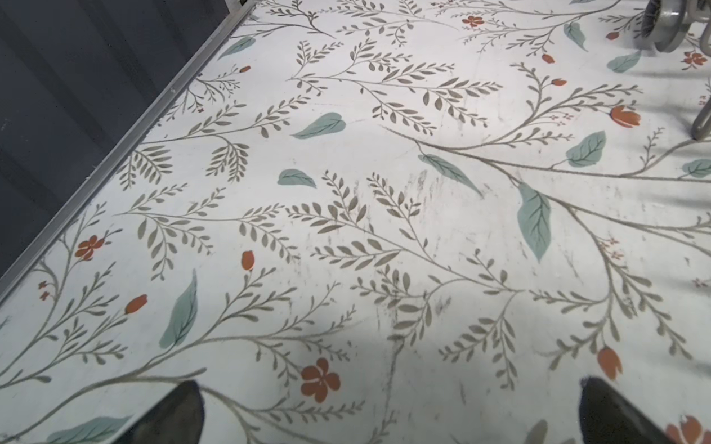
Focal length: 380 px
Depth of the spot at pixel x=515, y=203 from the viewer (centimetres)?
Answer: Approximately 17.8 centimetres.
Length of the straight line joining the spot at pixel x=255, y=188 and the spot at pixel x=388, y=436 (centimetres)?
Answer: Approximately 13.0 centimetres.
Is it the spot at pixel x=193, y=404 or the spot at pixel x=380, y=68 that's farther from the camera?
Answer: The spot at pixel x=380, y=68.
Report the depth value at the spot at pixel x=685, y=104. Measure in centimetres.
Answer: Approximately 19.2 centimetres.
How far is the spot at pixel x=388, y=436 from where the picture was taken (centimetres)?
Answer: Approximately 13.8 centimetres.
Need the closer of the spot at pixel x=495, y=30 and the spot at pixel x=255, y=188 to the camera.
Answer: The spot at pixel x=255, y=188.
